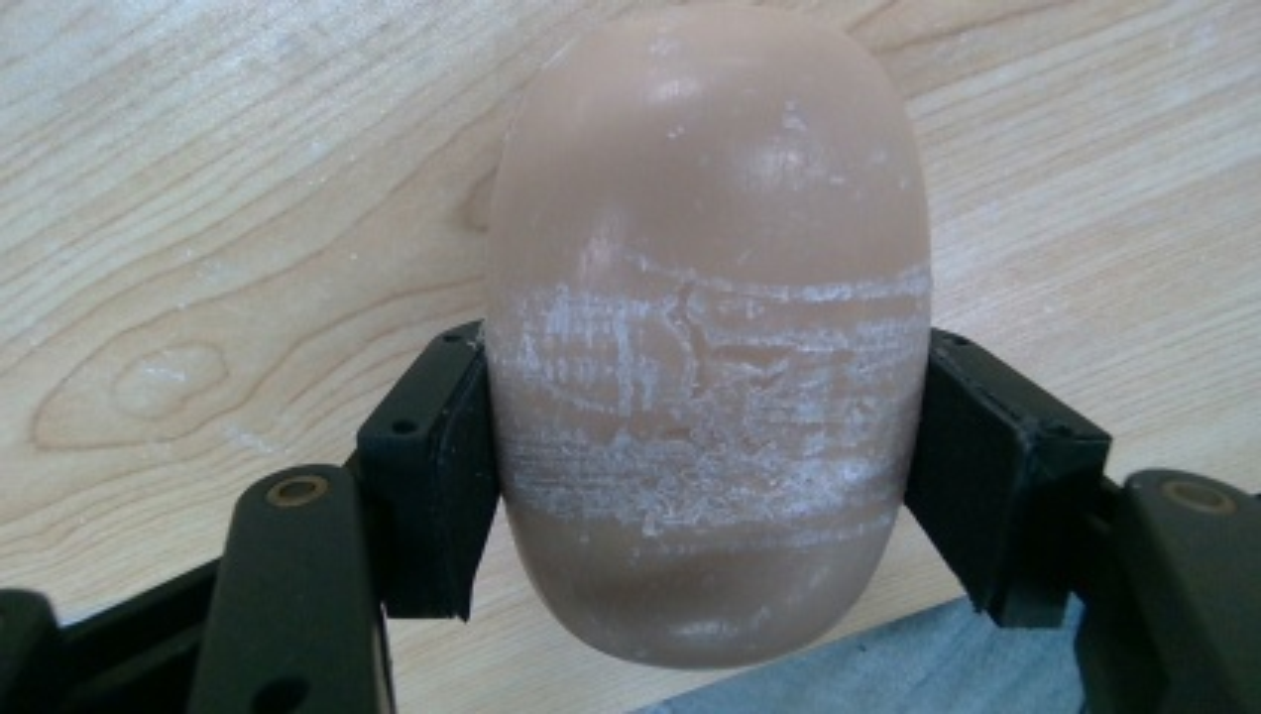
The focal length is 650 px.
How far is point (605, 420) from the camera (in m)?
0.080
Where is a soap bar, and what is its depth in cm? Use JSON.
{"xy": [706, 254], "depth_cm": 7.3}
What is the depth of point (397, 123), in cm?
10.6
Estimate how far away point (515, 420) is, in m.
0.084
